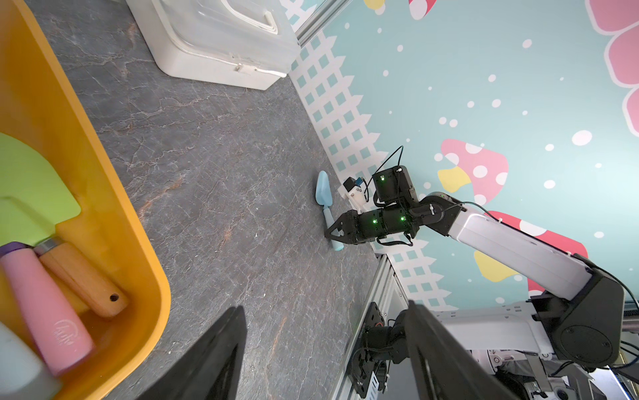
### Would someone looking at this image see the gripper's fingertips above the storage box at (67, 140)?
No.

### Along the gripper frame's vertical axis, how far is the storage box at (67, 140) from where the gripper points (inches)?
Shift 1.4 in up.

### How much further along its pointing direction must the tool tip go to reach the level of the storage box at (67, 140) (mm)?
149 mm in the pointing direction.

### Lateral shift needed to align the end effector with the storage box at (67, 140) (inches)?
9.6 in left.

